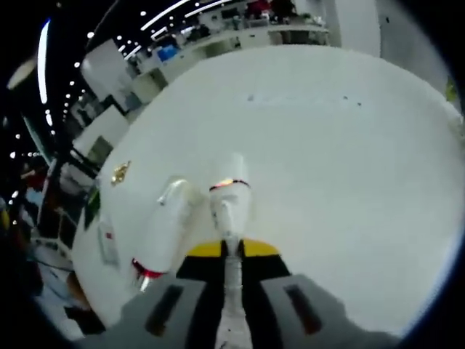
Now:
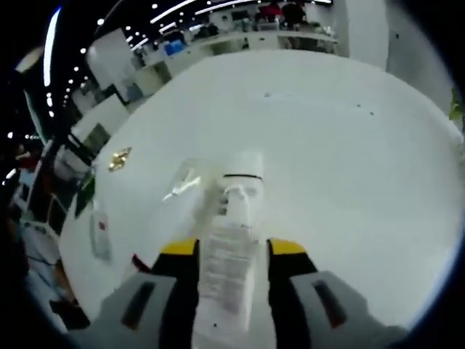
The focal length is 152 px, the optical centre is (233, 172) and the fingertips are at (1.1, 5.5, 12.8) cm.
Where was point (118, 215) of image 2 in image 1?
[122, 225]
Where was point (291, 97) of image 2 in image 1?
[277, 97]
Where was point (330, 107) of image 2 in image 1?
[317, 104]
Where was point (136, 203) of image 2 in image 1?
[137, 213]
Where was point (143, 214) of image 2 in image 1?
[143, 222]
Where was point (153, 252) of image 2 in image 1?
[153, 256]
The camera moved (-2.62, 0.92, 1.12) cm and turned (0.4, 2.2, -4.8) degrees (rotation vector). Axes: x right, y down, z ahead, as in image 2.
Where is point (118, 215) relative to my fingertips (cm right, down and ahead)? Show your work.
Match in image 1: (122, 225)
Lens distortion: too large to triangulate
Depth ≈ 19.2 cm
Right of the camera ≈ -19.2 cm
Down from the camera ≈ 7.2 cm
From the fingertips = (right, down, depth) − fingertips = (-19.2, 7.2, 19.2) − (1.1, 5.5, 12.8) = (-20.3, 1.7, 6.4) cm
Would closing now pinch that exact spot? no
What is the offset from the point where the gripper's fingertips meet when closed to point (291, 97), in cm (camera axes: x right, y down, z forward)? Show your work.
Match in image 1: (277, 97)
Lens distortion: too large to triangulate
Depth ≈ 26.3 cm
Right of the camera ≈ 11.7 cm
Down from the camera ≈ -15.2 cm
From the fingertips = (right, down, depth) − fingertips = (11.7, -15.2, 26.3) − (1.1, 5.5, 12.8) = (10.6, -20.7, 13.5) cm
Would closing now pinch that exact spot? no
